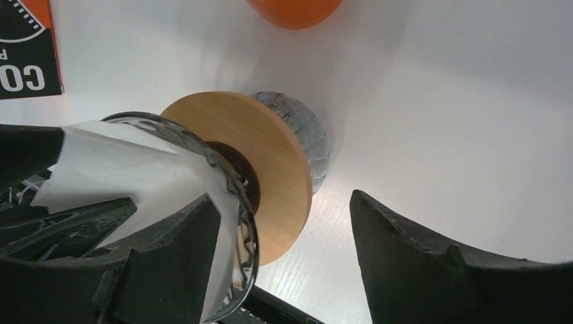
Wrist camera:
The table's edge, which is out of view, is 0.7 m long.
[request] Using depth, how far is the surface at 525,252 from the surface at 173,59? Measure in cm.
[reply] 36.5
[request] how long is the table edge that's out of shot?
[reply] The table edge is 0.7 m long.
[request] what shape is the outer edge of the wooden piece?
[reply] Its outer edge is round.
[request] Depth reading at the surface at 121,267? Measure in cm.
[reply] 5.9
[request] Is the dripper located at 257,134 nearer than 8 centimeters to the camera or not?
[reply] no
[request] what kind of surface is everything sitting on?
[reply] It's a plain, pale, smooth surface.
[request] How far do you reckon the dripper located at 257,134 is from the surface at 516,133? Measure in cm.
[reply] 19.3
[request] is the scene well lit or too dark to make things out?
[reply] well lit
